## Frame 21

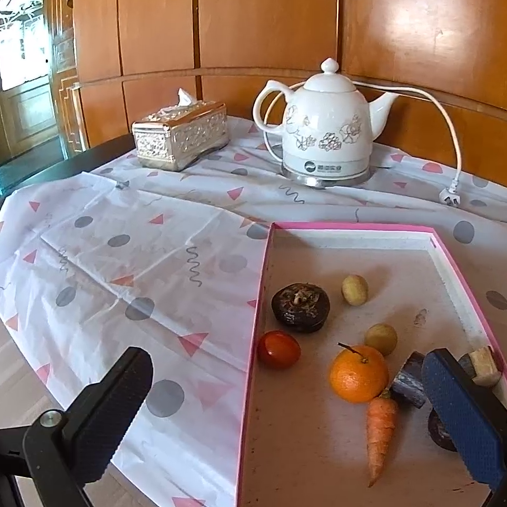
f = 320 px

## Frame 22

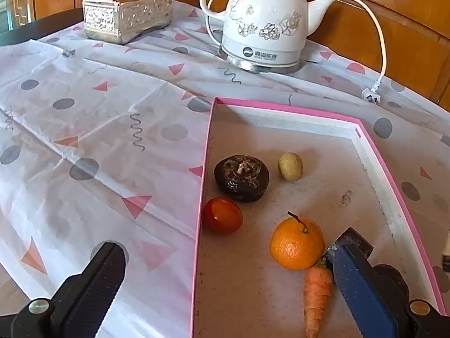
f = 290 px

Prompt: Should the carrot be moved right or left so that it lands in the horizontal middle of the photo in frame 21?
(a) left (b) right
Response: (a) left

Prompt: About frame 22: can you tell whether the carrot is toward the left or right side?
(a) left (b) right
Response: (b) right

